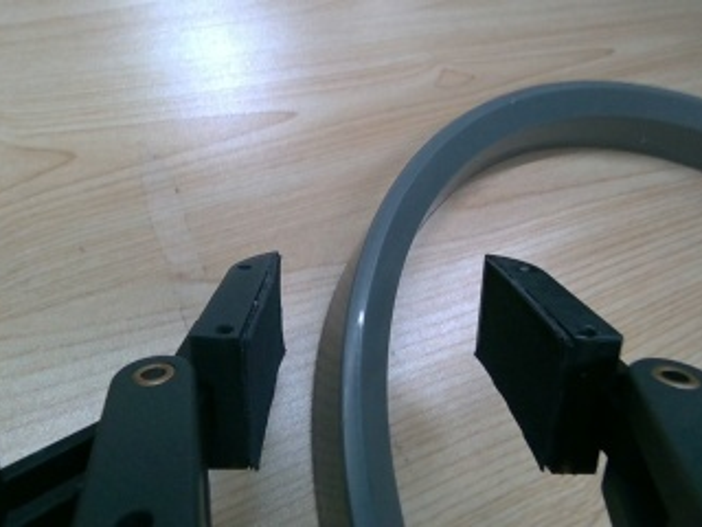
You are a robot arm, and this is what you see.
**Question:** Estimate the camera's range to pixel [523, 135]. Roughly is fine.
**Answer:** Looking through the camera, pixel [523, 135] is about 7 inches away.

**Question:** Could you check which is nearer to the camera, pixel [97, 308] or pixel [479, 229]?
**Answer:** Looking at pixel [97, 308] and pixel [479, 229], what sits nearer the lens is pixel [97, 308].

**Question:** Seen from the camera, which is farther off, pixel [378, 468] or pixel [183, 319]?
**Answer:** Of the pair pixel [378, 468] and pixel [183, 319], the one farther out is pixel [183, 319].

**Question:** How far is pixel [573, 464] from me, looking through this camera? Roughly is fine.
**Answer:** Pixel [573, 464] has a depth from the camera of 3 inches.

